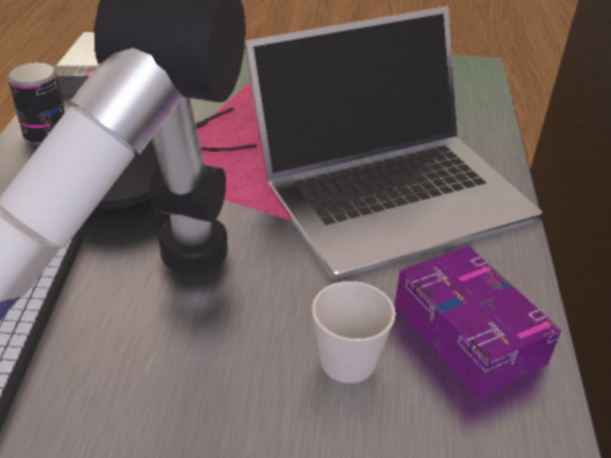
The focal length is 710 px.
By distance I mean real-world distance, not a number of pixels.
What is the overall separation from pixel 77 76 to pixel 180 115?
22.77 inches

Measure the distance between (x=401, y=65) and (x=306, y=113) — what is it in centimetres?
16.9

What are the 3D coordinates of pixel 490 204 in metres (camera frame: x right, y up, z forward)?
(0.262, 0.035, 1.015)

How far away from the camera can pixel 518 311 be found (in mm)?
786

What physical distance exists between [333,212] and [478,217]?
0.200 meters

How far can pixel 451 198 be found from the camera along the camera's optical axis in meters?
1.023

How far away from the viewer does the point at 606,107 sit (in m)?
1.135

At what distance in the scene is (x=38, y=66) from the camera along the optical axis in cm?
109.5

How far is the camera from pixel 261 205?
1015mm

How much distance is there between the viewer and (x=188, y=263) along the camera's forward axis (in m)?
0.883

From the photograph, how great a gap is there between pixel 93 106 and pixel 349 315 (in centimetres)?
45.6

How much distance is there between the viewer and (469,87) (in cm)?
131.0

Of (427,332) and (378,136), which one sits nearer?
(427,332)

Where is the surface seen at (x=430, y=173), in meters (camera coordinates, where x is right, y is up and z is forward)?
(0.186, 0.083, 1.069)

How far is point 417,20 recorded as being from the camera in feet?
3.540
